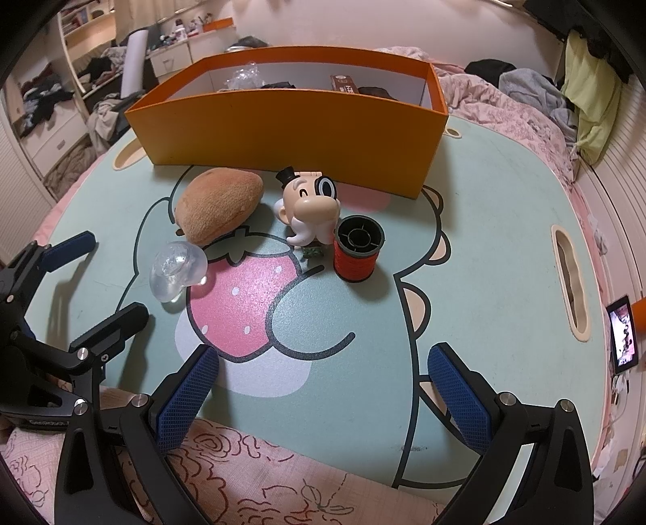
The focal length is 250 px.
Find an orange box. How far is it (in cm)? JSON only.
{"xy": [375, 143], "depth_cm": 12.2}
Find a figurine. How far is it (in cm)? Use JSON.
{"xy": [308, 206], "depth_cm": 10.8}
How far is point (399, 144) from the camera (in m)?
0.12
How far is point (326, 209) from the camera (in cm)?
10.9
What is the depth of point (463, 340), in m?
0.11
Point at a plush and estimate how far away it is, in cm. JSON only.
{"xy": [221, 197], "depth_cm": 11.5}
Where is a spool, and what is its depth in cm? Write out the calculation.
Pixel: (357, 236)
Edges: (334, 241), (377, 255)
Apparent size = √((377 − 334)² + (255 − 241)²) = 45 px
True size ≈ 2.0 cm
Depth = focal length × true size ÷ apparent size = 250 × 2.0 ÷ 45 = 11.1 cm
